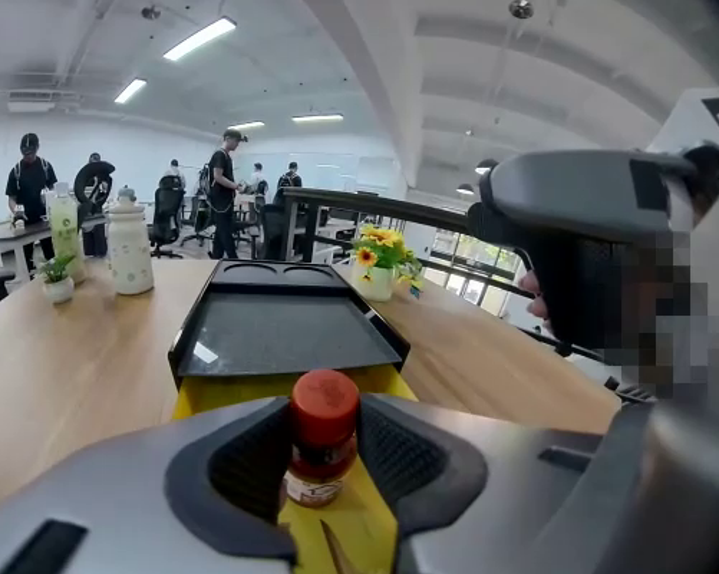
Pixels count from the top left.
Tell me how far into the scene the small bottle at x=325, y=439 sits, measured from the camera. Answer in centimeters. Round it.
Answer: 9 cm.
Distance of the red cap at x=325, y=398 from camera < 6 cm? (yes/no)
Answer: No.
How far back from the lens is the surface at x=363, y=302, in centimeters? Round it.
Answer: 28 cm.
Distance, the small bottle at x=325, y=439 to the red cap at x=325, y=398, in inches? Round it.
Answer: 1 in.
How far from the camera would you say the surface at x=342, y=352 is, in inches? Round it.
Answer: 8 in.
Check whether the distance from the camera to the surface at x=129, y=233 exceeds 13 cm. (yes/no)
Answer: Yes.
